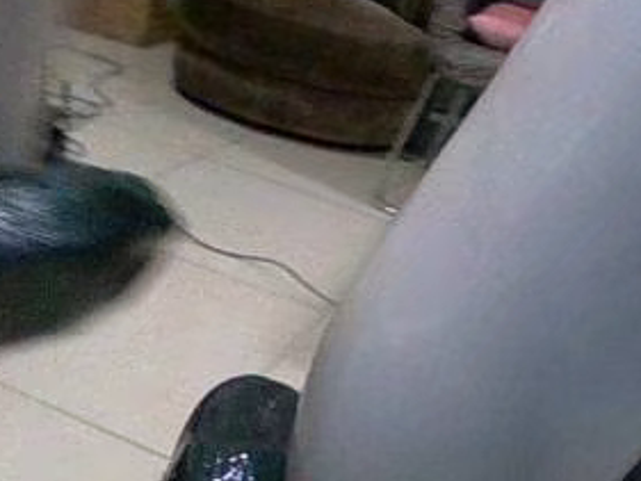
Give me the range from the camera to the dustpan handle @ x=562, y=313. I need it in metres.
0.057 metres
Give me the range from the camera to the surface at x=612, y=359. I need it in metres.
0.057 metres
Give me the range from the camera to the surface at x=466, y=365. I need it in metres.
0.058 metres
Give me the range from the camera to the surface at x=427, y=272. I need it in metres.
0.061 metres
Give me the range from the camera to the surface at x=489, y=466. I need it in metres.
0.059 metres
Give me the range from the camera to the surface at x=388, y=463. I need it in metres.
0.061 metres
